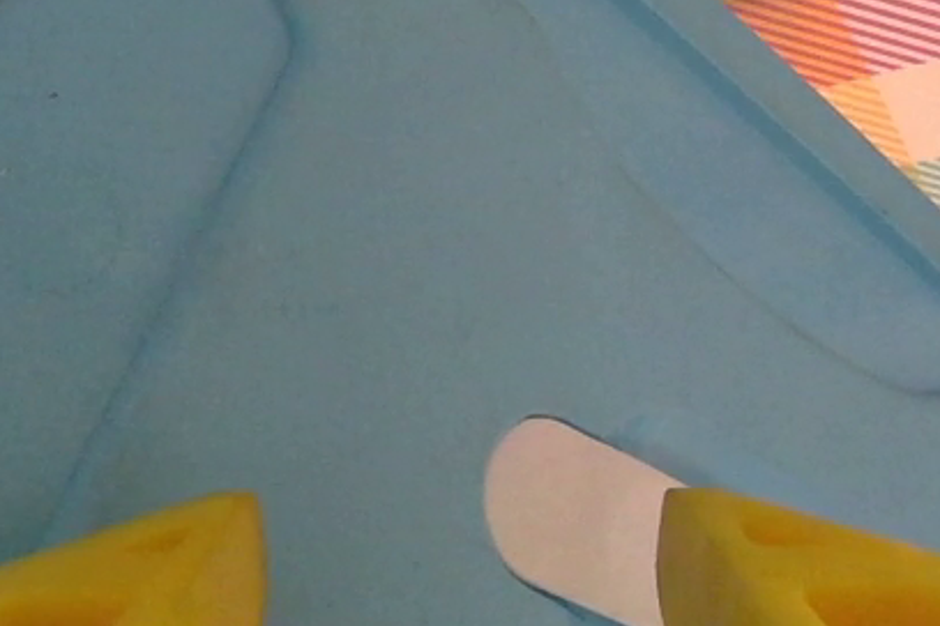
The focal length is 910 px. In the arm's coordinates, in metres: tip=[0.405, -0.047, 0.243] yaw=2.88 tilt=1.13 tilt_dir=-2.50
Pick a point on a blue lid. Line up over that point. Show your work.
Blue lid: pixel (222, 118)
Going straight down, the gripper lands at: (304, 535)
Offset right in the image ≈ -0.011 m
Offset up in the image ≈ 0.052 m
Image right, in the arm's axes = (cos(yaw), sin(yaw)) = (cos(2.88), sin(2.88)) = (-0.966, 0.259)
Image up, in the arm's axes = (-sin(yaw), cos(yaw)) = (-0.259, -0.966)
Move = offset right × image right + offset up × image up = -0.011 × (-0.966, 0.259) + 0.052 × (-0.259, -0.966) = (-0.003, -0.053) m
Goal = tip + move = (0.405, -0.047) + (-0.003, -0.053) = (0.402, -0.100) m
Length of the move = √((-0.003)² + (-0.053)²) = 0.053 m
Lined up before the move (within 0.02 m)? 0.053 ≥ 0.02, so no
